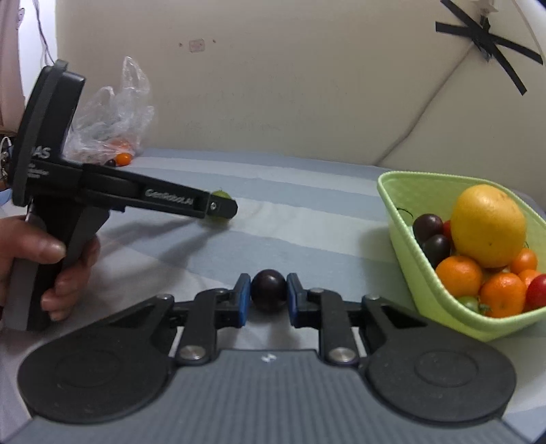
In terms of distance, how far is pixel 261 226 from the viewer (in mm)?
240

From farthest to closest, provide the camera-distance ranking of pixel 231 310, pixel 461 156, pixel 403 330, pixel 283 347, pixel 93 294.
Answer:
pixel 461 156 > pixel 93 294 > pixel 283 347 > pixel 231 310 > pixel 403 330

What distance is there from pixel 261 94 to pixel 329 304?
0.401 m

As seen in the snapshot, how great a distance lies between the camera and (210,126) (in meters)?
0.469

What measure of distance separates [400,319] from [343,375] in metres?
0.038

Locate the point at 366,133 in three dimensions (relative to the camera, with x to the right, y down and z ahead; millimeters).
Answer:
(164, -140, 376)

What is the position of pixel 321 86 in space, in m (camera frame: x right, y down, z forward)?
(0.089, -0.212, 0.362)

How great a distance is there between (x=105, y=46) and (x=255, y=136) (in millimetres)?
475

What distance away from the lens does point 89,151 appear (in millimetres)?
417

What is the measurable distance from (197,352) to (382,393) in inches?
1.77

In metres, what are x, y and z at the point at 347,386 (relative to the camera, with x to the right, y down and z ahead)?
(0.018, 0.036, 0.045)

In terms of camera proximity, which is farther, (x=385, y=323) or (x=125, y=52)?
(x=125, y=52)

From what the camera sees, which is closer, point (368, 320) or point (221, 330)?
point (368, 320)

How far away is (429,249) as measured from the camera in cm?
15.9

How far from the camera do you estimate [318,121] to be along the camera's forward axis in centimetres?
39.6

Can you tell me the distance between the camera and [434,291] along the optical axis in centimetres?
9.6

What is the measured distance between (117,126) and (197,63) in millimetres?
215

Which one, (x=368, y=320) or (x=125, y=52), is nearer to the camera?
(x=368, y=320)

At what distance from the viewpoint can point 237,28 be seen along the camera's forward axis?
347mm

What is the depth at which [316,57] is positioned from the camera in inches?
13.33

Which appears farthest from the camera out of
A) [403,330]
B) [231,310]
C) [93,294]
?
[93,294]

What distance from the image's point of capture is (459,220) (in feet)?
0.454

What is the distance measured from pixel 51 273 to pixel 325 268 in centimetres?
19.8
